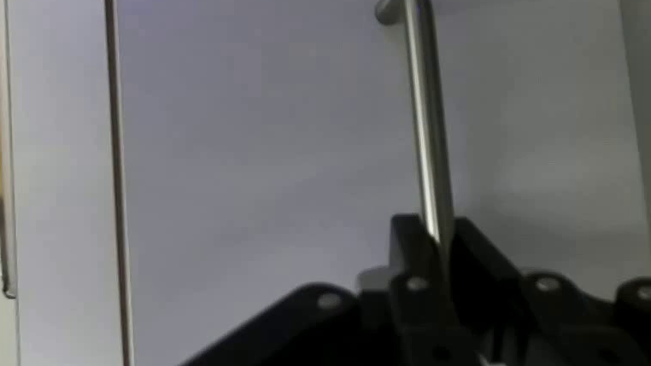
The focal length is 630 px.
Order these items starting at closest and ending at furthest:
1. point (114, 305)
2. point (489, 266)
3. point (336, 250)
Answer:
point (489, 266) < point (336, 250) < point (114, 305)

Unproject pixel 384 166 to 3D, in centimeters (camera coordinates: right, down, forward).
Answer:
(1.7, -0.5, 17.9)

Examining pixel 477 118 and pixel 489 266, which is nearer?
pixel 489 266

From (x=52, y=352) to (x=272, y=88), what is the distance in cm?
13.4

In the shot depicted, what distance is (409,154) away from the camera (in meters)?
0.180

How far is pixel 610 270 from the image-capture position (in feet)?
0.610

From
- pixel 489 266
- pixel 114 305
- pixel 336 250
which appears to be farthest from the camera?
pixel 114 305

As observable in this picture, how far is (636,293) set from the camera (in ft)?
0.397

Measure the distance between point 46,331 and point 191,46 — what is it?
126 mm

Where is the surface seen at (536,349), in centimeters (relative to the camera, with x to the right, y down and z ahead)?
(3.6, 2.8, 10.6)

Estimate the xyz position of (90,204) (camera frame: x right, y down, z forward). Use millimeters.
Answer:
(-90, 8, 238)

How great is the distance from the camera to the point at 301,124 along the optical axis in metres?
0.177

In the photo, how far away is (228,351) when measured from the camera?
10.4 centimetres

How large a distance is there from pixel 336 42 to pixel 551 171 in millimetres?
74

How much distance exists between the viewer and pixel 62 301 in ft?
0.762

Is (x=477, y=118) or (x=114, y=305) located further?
(x=114, y=305)

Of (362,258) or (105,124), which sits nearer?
(362,258)

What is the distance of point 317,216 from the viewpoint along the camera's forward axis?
0.572 feet

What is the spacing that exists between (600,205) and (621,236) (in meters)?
0.011

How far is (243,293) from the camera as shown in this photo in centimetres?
16.9

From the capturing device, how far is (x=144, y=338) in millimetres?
165

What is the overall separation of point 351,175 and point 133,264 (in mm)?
64

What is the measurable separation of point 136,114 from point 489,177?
10.2 cm
